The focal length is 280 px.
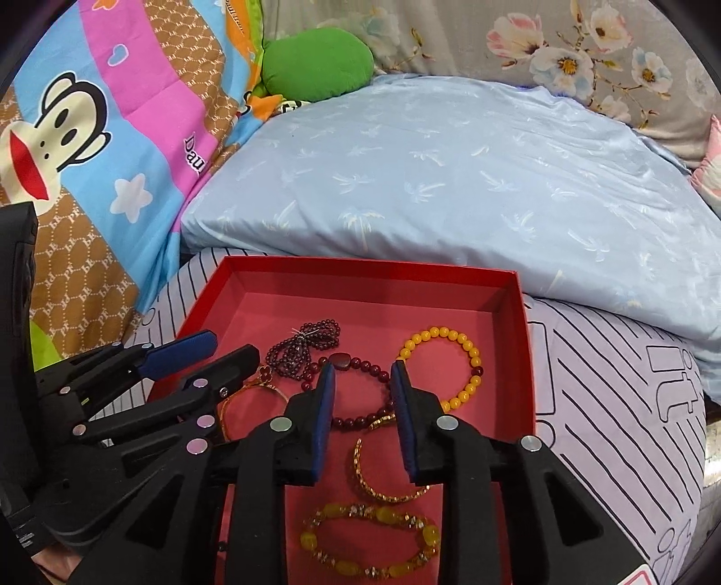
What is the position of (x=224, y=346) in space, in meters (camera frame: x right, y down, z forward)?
(-0.120, 0.038, 0.222)

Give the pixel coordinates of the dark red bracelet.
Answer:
(361, 396)

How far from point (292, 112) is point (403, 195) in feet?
1.690

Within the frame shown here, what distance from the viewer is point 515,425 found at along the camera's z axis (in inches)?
5.15

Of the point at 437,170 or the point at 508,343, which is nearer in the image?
the point at 508,343

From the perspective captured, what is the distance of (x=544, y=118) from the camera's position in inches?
17.10

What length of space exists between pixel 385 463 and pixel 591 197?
0.365 metres

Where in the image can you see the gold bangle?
(253, 396)

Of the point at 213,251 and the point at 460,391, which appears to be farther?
the point at 213,251

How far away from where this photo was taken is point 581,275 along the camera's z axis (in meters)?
0.183

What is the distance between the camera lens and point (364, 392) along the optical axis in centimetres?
18.5

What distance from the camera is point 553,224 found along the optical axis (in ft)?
0.715

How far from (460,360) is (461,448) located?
0.425 feet

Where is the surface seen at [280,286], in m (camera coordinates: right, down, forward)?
(-0.071, -0.014, 0.239)

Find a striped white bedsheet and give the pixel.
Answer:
(609,383)

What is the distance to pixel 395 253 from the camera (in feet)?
0.767

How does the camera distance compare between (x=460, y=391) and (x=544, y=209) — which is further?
(x=544, y=209)

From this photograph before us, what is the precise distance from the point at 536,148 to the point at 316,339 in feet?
1.384

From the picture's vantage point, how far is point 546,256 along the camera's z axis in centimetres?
19.6

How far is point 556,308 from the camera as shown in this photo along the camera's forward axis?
0.197 metres

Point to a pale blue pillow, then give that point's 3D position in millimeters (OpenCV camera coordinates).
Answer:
(451,180), at (97, -133, 272)

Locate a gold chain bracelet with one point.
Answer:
[388, 477]
